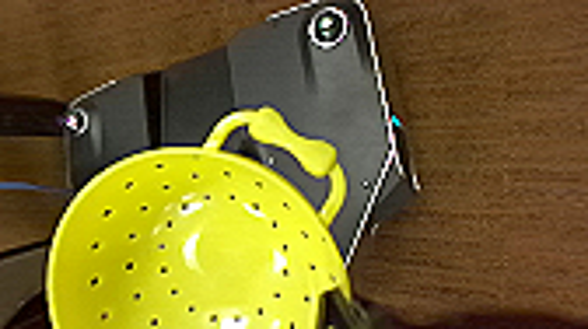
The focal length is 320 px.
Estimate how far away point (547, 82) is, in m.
0.579
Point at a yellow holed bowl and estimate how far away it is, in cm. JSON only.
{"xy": [173, 208], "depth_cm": 15.6}
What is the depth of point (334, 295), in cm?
12.8
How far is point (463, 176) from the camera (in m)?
0.614
